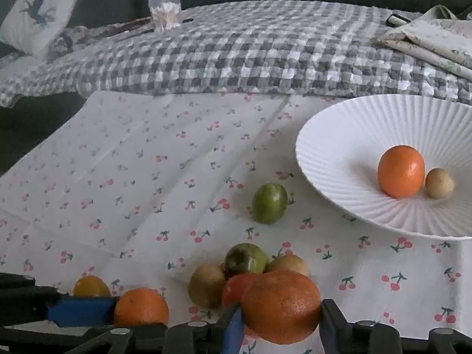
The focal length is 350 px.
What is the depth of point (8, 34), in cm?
97.1
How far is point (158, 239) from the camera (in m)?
0.281
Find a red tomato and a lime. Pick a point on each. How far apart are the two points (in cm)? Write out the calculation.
Red tomato: at (231, 290), depth: about 20.3 cm
Lime: at (270, 198), depth: about 27.1 cm
Offset in the image plane: about 6.2 cm
Depth offset = 27.1 - 20.3 = 6.8 cm
Distance = sqrt(offset in the image plane^2 + depth offset^2) = sqrt(6.2^2 + 6.8^2) = 9.2 cm
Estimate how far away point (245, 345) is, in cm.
20.7
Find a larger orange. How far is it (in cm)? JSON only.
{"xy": [402, 166], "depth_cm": 26.5}
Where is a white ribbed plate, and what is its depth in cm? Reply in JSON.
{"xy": [341, 144], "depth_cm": 31.9}
